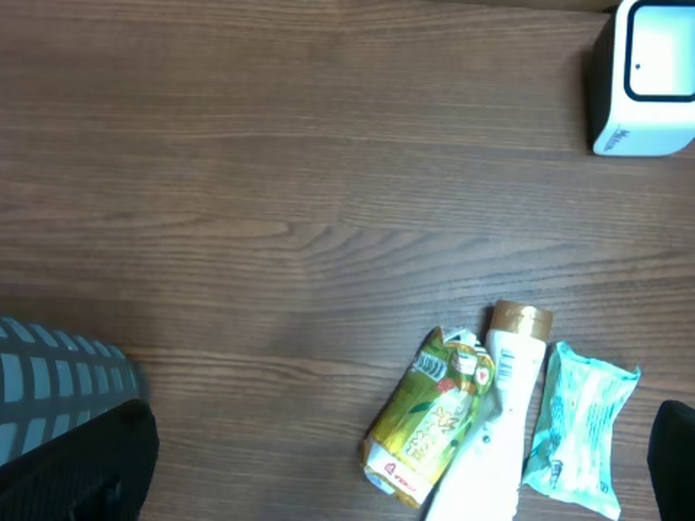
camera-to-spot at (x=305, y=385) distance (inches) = 16.3
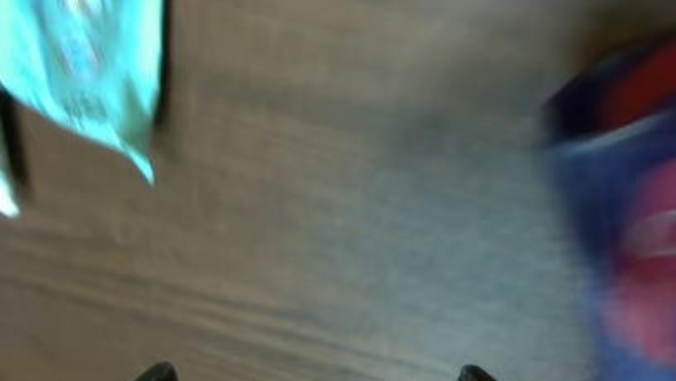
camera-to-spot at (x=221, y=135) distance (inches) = 7.5
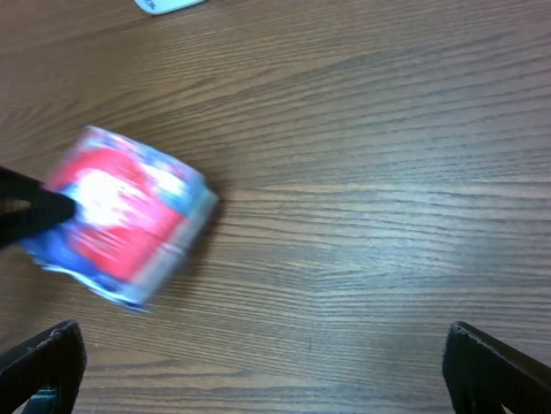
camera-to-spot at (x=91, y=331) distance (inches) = 15.1
